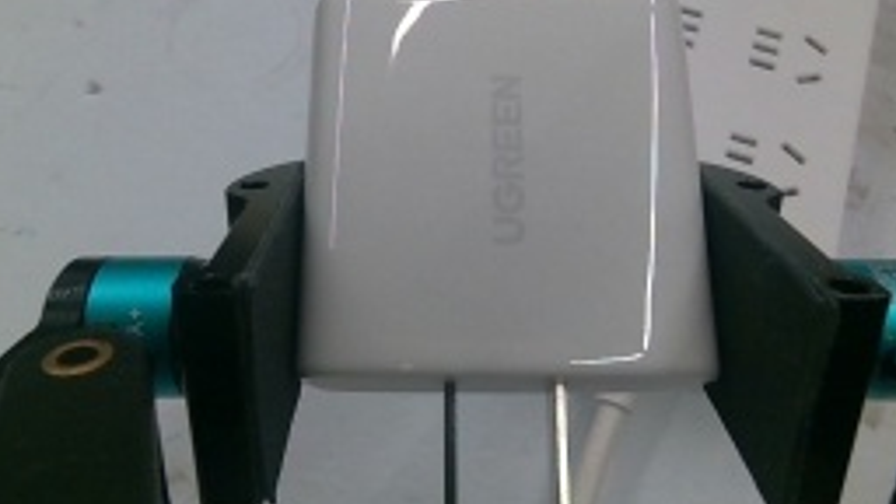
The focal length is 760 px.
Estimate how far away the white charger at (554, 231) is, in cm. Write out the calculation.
Real span ≈ 4.9 cm
Opposite edges: (306, 231), (701, 231)
Span in pixels = 701 - 306 = 395 px
Distance = focal length · real span / span in pixels = 760 · 4.9 / 395 = 9.4 cm
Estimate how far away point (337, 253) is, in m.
0.095
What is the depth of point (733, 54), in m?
0.235
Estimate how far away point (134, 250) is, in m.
0.244
